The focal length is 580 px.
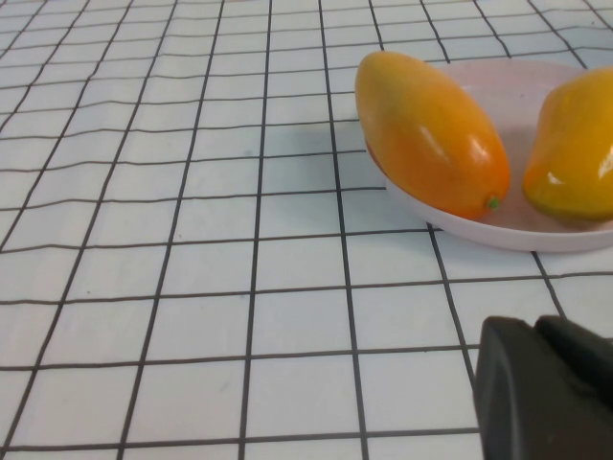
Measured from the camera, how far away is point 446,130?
0.928ft

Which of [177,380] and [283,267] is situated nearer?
[177,380]

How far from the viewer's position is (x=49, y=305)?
293 millimetres

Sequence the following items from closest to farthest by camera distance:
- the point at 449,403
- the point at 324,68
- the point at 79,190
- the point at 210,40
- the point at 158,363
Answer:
the point at 449,403, the point at 158,363, the point at 79,190, the point at 324,68, the point at 210,40

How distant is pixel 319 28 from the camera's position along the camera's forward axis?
0.508 m

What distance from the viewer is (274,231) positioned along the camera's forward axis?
320mm

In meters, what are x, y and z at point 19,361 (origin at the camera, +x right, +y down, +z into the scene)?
(-0.130, 0.057, 0.269)

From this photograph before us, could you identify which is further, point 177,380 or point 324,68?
point 324,68

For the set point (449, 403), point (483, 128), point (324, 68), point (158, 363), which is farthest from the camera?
point (324, 68)

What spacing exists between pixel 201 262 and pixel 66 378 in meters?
0.086

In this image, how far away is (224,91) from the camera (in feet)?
1.446

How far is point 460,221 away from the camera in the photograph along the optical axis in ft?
0.936

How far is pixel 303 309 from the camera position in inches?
10.92

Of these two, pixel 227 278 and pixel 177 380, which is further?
pixel 227 278

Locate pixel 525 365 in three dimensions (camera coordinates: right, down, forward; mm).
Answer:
(34, 20, 90)

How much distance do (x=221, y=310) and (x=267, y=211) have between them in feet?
0.246

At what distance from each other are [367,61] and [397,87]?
0.140ft

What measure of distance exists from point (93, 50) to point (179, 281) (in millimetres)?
309

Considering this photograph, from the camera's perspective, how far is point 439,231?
0.308m

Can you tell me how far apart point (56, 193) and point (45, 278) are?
76 millimetres

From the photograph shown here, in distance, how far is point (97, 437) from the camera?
0.780 ft

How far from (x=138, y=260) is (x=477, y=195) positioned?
0.585 feet

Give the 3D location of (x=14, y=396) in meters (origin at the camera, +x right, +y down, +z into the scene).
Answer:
(-0.126, 0.070, 0.255)
